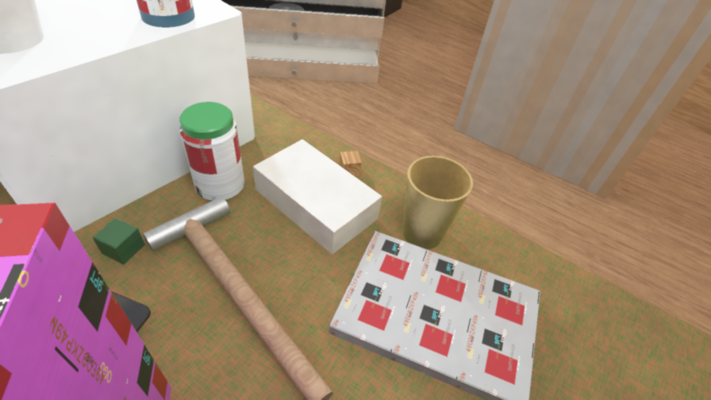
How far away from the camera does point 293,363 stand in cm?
44.4

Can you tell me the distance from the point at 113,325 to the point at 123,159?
0.323m

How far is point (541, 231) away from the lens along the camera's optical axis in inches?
64.44

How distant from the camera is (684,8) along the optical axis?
129.6 cm

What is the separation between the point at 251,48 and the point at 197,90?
1.874 meters

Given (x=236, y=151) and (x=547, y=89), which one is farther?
(x=547, y=89)

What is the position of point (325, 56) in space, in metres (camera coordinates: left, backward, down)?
(0.166, -2.355, -0.797)

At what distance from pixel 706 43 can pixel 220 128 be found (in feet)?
5.020

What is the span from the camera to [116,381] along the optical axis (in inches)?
11.96

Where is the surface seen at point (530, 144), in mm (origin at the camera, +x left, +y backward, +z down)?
(-765, -1852, -241)

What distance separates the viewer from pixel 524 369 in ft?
1.532

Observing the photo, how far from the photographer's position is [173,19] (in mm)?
526

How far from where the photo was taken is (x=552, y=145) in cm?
179.4

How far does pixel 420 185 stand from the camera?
0.585 meters

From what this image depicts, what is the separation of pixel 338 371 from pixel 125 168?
0.386 m

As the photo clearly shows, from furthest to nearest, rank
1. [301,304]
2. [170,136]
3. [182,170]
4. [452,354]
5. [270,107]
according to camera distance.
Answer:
[270,107]
[182,170]
[170,136]
[301,304]
[452,354]

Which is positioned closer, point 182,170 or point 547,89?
point 182,170
